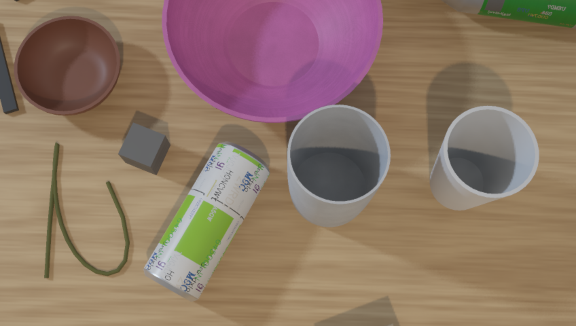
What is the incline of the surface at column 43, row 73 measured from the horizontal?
approx. 31°
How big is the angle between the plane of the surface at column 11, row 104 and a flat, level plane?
approx. 0°
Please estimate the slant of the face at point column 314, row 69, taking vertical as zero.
approx. 56°
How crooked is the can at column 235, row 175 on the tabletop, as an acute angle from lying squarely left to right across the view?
approx. 61°
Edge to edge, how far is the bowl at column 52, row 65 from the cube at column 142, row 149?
approx. 3.6 cm
